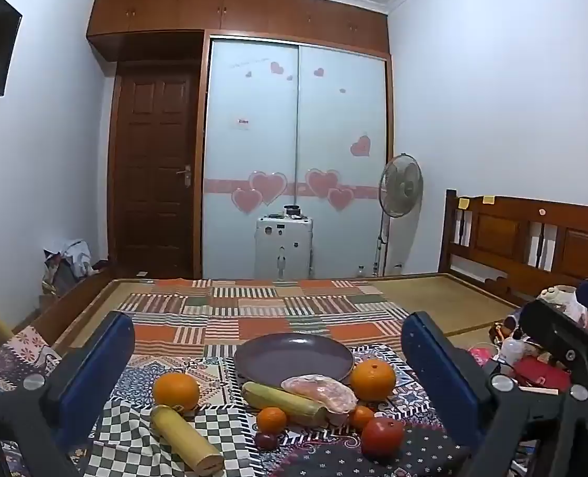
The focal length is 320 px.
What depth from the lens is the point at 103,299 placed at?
1139 mm

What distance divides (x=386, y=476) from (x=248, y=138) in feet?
7.517

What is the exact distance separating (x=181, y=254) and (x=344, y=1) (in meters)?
2.737

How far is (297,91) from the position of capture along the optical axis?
7.526 ft

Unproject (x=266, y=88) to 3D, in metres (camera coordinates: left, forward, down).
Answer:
(0.199, 2.244, -1.134)

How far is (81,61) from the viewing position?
1.825 meters

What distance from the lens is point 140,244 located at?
9.049 feet

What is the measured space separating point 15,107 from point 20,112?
0.056 metres

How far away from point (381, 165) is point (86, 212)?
252.3cm

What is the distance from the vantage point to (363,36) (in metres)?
2.306

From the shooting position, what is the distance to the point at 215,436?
32.8 centimetres

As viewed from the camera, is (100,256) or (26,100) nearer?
(26,100)

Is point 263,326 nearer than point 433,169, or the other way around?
point 263,326

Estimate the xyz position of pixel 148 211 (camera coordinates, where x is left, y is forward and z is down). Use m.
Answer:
(1.332, 2.732, -0.237)

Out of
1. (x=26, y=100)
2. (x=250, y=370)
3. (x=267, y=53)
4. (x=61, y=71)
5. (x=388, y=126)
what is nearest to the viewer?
(x=250, y=370)

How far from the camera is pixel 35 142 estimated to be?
1.391 metres

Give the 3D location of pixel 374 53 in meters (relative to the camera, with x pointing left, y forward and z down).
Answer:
(-0.716, 2.348, -1.554)

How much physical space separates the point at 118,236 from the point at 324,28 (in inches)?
103.20

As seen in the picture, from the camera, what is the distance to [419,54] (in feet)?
6.539

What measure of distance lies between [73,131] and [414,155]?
261.0 cm

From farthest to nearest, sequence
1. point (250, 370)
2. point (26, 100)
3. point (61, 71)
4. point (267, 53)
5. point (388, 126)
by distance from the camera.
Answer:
1. point (388, 126)
2. point (267, 53)
3. point (61, 71)
4. point (26, 100)
5. point (250, 370)

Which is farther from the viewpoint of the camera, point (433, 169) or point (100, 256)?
point (100, 256)

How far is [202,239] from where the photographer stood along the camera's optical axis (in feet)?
7.587
